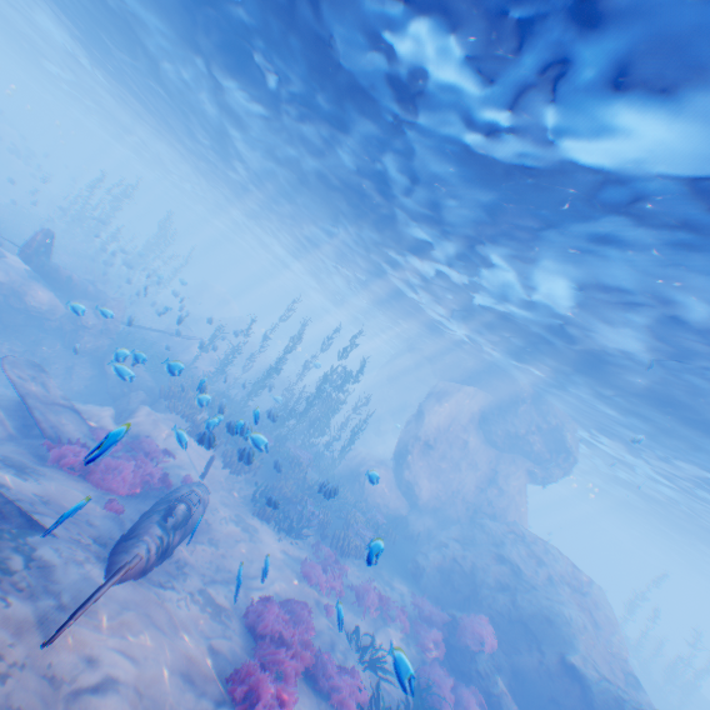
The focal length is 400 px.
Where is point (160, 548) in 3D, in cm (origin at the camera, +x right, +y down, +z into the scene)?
(-408, 404, 823)

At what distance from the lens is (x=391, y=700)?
11018 mm

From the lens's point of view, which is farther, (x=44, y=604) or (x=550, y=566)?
(x=550, y=566)

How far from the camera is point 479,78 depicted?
8130 mm

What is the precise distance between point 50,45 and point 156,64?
19193 millimetres

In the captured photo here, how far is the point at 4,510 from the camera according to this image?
5774mm

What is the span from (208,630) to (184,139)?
30115 mm

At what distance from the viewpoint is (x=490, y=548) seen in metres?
19.6

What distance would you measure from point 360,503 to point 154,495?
1248cm

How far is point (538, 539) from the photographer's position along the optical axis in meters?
20.9

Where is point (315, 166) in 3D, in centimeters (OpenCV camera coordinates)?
(-173, -816, 1726)

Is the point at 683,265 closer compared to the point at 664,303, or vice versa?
the point at 683,265

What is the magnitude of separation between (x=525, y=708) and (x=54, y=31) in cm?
4248

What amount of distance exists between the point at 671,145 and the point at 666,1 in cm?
231

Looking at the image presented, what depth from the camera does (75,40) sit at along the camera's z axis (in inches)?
932

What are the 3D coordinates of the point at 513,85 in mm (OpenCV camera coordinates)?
(3032, -5191, 7809)

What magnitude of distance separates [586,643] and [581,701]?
8.79 ft

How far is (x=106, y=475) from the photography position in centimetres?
1027

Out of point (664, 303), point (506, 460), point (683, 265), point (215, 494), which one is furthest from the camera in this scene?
point (506, 460)

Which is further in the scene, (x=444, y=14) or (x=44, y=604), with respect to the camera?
(x=444, y=14)

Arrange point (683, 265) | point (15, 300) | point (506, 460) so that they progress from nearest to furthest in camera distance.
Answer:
point (683, 265)
point (15, 300)
point (506, 460)

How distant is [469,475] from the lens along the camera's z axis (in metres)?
24.7

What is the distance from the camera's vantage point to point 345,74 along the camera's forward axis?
1062 centimetres
